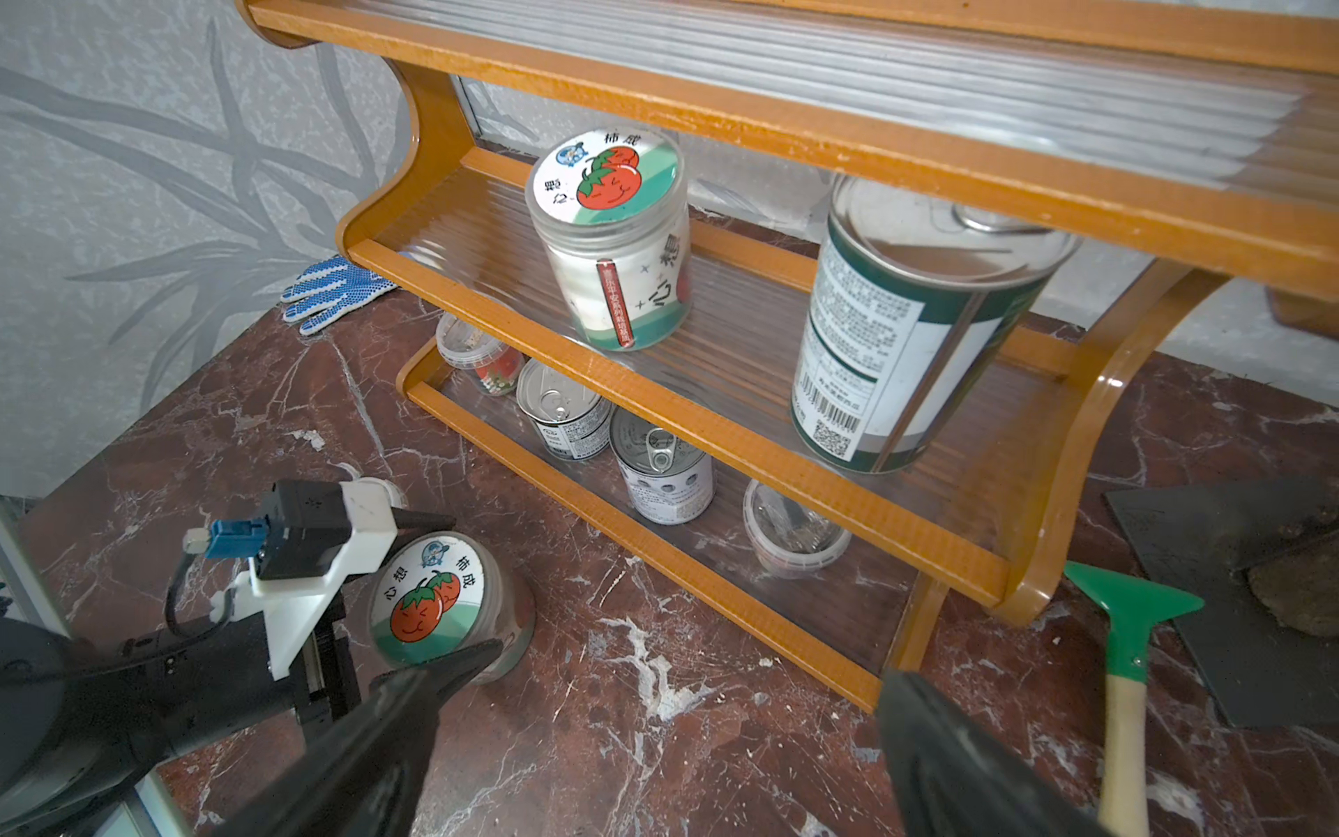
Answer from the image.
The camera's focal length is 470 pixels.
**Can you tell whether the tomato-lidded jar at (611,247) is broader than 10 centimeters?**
No.

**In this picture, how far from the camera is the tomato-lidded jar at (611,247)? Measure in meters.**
About 0.230 meters.

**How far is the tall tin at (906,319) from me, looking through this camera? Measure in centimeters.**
About 15.1 centimeters.

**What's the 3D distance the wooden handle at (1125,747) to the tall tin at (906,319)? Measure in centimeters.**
About 30.8 centimeters.

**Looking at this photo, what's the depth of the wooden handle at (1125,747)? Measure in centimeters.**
About 27.2 centimeters.

